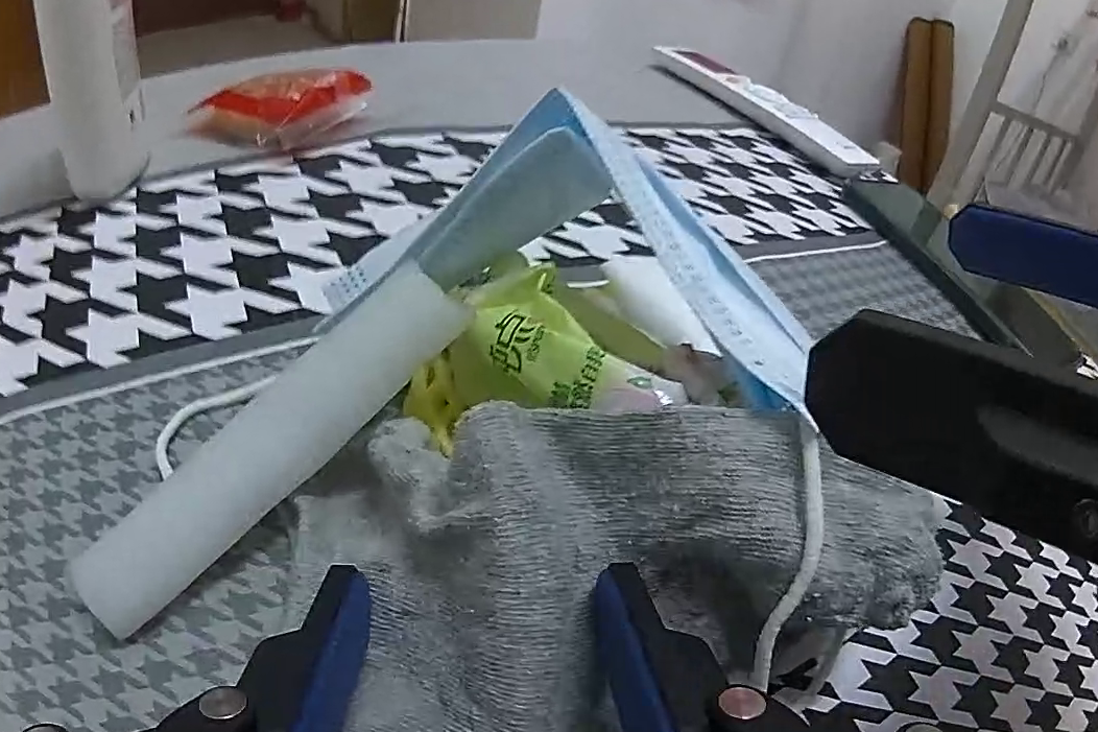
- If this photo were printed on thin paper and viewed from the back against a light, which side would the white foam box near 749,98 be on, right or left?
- Left
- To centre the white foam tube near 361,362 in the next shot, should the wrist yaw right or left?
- Left
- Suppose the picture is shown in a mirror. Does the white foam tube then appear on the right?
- Yes
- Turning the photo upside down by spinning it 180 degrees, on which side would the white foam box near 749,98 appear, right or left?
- Left
